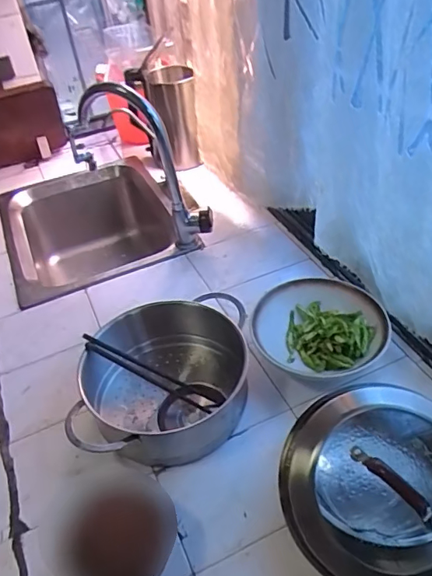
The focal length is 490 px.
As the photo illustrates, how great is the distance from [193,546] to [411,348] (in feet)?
1.507

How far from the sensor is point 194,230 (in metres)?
1.032

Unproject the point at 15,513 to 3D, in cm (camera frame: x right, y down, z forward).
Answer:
(-27.2, 30.6, 66.7)

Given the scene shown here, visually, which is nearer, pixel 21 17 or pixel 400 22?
pixel 400 22

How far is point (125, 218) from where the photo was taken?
1.404 meters

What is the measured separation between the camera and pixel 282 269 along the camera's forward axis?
38.91 inches

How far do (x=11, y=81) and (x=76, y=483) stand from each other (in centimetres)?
106.8

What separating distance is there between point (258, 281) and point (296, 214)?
161 mm

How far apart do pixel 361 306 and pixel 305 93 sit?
14.75 inches

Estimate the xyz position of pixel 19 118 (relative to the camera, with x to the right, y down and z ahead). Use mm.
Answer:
(-510, -439, 1277)

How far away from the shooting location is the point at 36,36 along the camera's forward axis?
1.282 m

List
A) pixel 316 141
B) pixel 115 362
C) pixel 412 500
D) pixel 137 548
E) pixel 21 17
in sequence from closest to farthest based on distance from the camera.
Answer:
1. pixel 412 500
2. pixel 137 548
3. pixel 115 362
4. pixel 316 141
5. pixel 21 17

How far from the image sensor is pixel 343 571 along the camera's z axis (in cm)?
58.0

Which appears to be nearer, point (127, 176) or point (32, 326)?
point (32, 326)

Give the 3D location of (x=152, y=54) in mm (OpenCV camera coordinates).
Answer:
(-148, -544, 1145)

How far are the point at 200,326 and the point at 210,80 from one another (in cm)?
53.7

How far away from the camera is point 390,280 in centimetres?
75.2

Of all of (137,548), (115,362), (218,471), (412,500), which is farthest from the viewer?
(115,362)

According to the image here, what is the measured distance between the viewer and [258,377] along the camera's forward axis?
31.83 inches

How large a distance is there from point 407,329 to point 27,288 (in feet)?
2.387

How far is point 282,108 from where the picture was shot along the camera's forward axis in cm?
93.2

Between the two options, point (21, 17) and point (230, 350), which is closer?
point (230, 350)

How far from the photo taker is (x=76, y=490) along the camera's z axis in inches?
26.16
